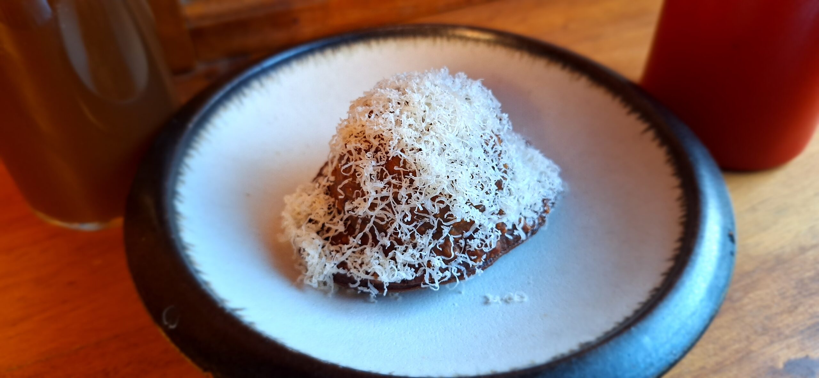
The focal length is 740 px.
(1) Need depth of the grated white cheese from the camera.
a. 45.8cm
b. 84.9cm
c. 24.7cm
d. 13.3cm
Solution: c
(2) How far away does the spot at (572, 207) sit from the point where this was shot?
a. 18.4cm
b. 28.0cm
Solution: b
(3) Check which of the spot at (711, 262) and the spot at (777, 255) is farther from the camera.
a. the spot at (777, 255)
b. the spot at (711, 262)
Solution: a
(4) What is the distance between the camera and the spot at (750, 32)?
a. 27.5cm
b. 14.2cm
c. 7.3cm
d. 53.2cm
Solution: a
